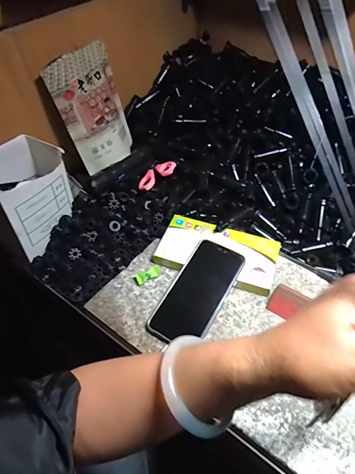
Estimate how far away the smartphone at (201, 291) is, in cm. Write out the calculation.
Edges: (228, 249), (167, 343)
Actual size parallel to the image plane ≈ 15.3 cm
Size in pixels = √((228 - 167)² + (343 - 249)²) = 112 px
Focal length ≈ 340 px
Depth = focal length × actual size / size in pixels = 340 × 15.3 / 112 = 46.4 cm
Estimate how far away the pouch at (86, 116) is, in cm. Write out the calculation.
Edges: (67, 53), (121, 161)
Actual size parallel to the image plane ≈ 20.2 cm
Size in pixels = √((121 - 67)² + (161 - 53)²) = 121 px
Depth = focal length × actual size / size in pixels = 340 × 20.2 / 121 = 56.8 cm
